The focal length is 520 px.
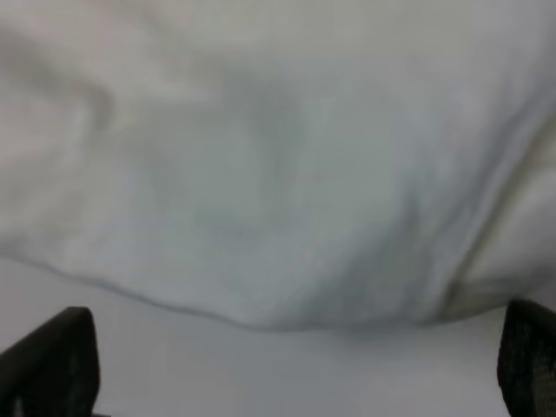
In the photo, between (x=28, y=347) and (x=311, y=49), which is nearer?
(x=28, y=347)

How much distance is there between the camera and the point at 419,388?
21.2 centimetres

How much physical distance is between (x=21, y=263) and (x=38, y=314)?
24mm

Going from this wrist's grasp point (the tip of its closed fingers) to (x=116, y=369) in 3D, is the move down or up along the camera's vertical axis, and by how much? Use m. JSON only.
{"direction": "down", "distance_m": 0.035}

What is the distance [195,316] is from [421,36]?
0.415 feet

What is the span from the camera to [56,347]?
0.101m

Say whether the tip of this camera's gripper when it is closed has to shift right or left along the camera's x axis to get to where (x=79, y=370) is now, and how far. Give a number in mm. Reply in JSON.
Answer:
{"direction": "left", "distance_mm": 46}

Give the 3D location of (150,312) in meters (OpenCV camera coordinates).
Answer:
(-0.048, 0.039, 0.202)

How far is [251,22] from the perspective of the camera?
0.153 m

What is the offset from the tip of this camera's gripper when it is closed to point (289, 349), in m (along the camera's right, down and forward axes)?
(0.001, 0.024, 0.087)

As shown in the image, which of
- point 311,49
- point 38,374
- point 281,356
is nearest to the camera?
point 38,374

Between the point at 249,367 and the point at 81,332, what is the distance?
113 mm

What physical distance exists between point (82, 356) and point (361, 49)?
0.111 meters

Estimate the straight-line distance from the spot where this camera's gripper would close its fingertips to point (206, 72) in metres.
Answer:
0.088

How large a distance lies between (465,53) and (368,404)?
0.143m

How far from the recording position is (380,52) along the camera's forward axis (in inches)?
6.05

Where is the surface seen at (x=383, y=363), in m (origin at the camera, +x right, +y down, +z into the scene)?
(0.042, 0.059, 0.206)

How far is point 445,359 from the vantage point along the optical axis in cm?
20.3

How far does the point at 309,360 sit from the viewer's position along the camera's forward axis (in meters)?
0.208

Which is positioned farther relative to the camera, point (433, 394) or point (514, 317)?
point (433, 394)

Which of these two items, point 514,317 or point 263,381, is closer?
point 514,317

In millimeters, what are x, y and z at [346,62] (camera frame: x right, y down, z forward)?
(21, -44, 155)

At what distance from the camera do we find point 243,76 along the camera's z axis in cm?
15.9

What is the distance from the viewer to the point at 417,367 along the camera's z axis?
20.6 cm

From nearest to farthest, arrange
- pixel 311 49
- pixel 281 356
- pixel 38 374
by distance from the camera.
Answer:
pixel 38 374, pixel 311 49, pixel 281 356

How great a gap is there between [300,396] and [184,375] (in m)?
0.049

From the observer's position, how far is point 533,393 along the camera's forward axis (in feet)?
0.345
